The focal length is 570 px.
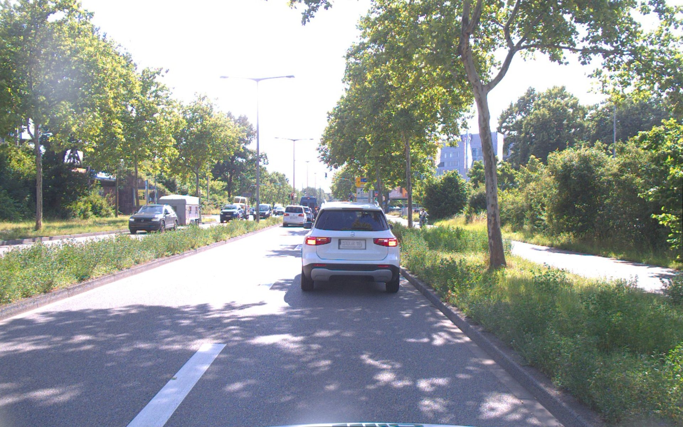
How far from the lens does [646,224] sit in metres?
20.2

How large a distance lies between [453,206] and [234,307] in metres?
52.9

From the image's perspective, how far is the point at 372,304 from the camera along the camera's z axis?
9.29 m

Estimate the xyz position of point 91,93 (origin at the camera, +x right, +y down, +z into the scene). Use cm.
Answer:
(-1242, -540, 2795)

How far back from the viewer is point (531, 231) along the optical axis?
31253 millimetres

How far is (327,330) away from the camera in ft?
23.4

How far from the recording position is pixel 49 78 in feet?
90.9

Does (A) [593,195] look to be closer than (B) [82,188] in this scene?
Yes

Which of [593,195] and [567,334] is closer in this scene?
[567,334]

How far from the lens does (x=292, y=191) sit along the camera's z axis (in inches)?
2947

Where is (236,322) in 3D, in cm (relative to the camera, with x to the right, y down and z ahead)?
(-147, 142, 764)

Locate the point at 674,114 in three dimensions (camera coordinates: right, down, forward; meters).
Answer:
(7.38, -2.05, 12.93)

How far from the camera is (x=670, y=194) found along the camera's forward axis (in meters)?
15.7

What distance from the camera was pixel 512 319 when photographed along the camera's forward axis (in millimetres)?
6392

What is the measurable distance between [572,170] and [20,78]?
2372 centimetres

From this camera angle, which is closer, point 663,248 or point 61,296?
point 61,296

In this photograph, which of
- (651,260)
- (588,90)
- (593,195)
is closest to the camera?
(588,90)

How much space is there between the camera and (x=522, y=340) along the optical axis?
19.0 feet

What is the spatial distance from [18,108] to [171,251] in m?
13.0

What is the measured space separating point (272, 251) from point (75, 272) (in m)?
10.2

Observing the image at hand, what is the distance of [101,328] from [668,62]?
518 inches

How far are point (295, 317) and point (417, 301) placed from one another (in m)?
2.61

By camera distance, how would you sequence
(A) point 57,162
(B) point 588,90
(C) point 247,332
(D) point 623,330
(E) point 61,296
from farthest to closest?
1. (A) point 57,162
2. (B) point 588,90
3. (E) point 61,296
4. (C) point 247,332
5. (D) point 623,330
